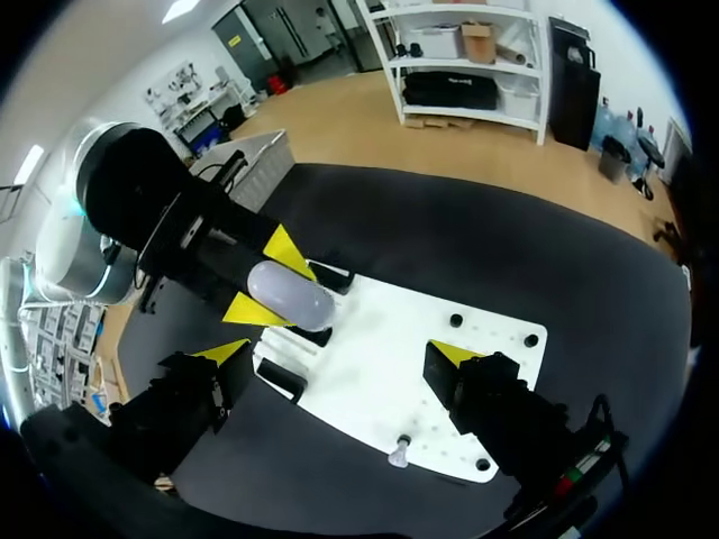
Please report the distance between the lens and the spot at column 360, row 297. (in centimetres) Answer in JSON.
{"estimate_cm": 25.3}
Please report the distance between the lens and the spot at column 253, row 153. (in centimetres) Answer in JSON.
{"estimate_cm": 49.3}
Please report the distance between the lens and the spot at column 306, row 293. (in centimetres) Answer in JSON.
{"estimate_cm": 11.9}
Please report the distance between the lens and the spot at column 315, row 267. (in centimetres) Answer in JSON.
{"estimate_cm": 26.1}
